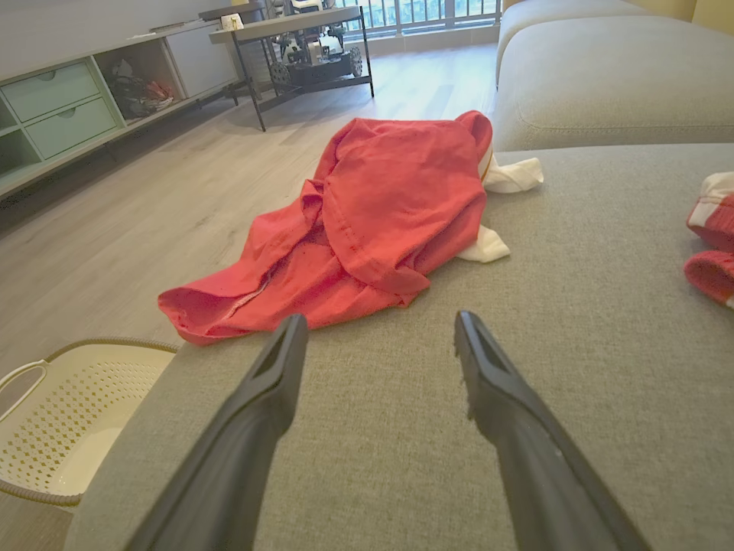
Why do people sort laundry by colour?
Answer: To stop dyes from running
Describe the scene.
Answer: A gripper reaches over a grey upholstered seat in a living room, with a crumpled red garment lying ahead and more red and white fabric at the right. A pale perforated basket sits on the wooden floor to the left. A low cabinet, a table and a wheeled machine are in the background.
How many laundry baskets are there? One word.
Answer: One
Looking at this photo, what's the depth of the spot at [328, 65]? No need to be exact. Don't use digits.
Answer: two hundred thirty-one centimetres
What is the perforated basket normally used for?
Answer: It is normally used for holding laundry or other household items.
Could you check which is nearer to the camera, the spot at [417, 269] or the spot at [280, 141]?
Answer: the spot at [417, 269]
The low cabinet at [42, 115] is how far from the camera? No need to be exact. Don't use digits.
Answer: one hundred forty-four centimetres
